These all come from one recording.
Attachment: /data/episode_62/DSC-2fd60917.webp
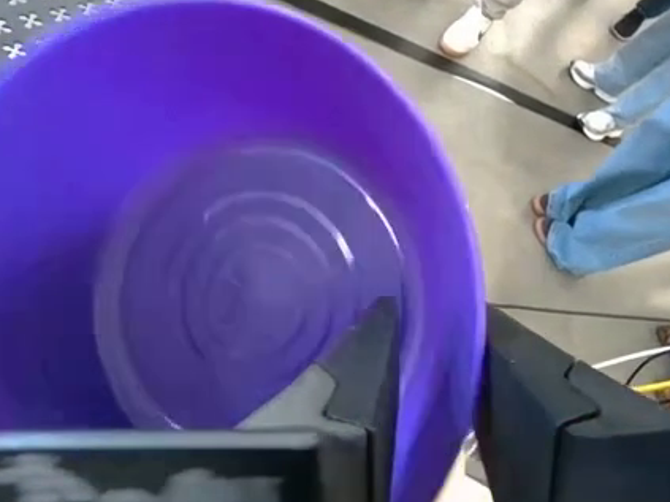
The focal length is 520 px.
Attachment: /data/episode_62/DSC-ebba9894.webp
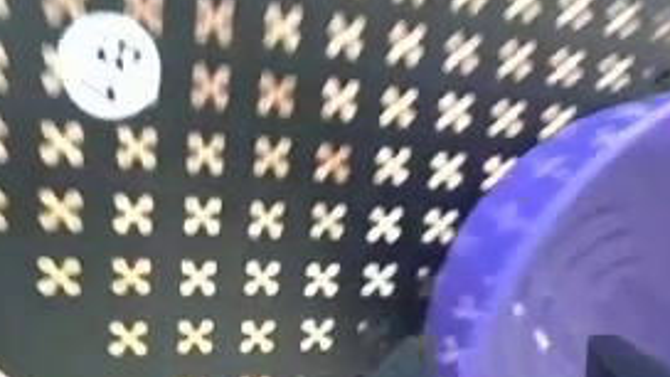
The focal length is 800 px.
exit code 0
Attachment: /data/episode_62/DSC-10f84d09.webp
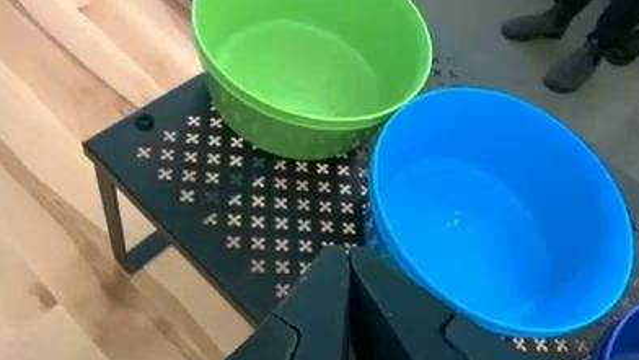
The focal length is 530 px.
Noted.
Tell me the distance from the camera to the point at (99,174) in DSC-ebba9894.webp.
14.1 centimetres

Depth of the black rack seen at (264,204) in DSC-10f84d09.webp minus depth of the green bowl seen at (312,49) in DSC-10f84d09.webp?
-5.1 centimetres

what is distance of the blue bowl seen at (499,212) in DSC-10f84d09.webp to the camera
27.6 centimetres

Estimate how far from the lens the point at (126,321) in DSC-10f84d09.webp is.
36.0 centimetres

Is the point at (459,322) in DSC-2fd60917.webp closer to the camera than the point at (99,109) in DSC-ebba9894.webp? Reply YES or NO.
YES

